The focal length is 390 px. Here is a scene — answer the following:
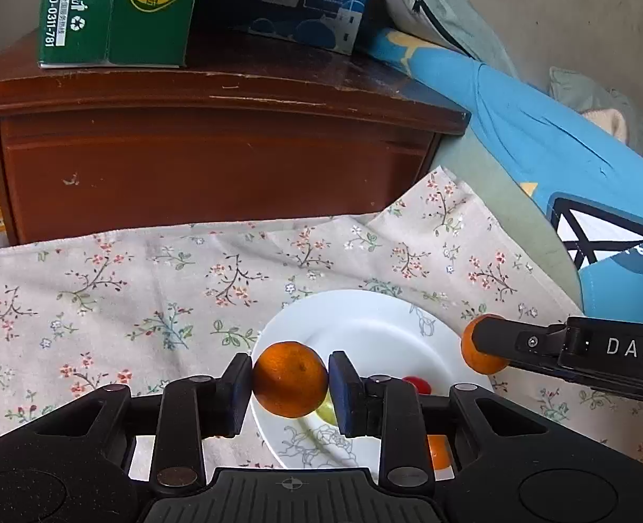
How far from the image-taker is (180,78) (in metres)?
0.254

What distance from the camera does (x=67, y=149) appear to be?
0.853 ft

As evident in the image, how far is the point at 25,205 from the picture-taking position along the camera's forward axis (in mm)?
270

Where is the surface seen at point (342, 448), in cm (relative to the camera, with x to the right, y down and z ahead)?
(1.6, 12.6, 24.6)

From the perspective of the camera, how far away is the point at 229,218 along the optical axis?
1.266 ft

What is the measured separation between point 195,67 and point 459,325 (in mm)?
333

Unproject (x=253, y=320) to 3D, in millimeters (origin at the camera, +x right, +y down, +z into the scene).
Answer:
(-55, 48, 317)

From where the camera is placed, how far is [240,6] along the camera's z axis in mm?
455

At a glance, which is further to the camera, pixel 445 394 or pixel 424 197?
pixel 424 197

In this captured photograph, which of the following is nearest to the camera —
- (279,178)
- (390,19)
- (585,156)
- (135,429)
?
(135,429)

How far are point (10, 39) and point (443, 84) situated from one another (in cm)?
68.6

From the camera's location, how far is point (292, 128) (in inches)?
13.43

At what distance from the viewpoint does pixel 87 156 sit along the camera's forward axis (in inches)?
10.72

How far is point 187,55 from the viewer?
0.296m

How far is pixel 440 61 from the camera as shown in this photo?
0.433 metres

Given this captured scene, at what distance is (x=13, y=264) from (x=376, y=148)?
373 mm

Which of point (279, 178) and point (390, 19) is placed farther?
point (390, 19)

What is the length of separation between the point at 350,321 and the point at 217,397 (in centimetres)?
23.7

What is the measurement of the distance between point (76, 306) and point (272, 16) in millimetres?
443

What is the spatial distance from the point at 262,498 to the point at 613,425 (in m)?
0.382

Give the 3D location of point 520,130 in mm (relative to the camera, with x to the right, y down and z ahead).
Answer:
(203, -132, 348)

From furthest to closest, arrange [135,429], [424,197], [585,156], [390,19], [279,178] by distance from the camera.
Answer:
[390,19] > [424,197] > [279,178] > [585,156] > [135,429]

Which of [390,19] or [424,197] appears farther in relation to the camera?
[390,19]
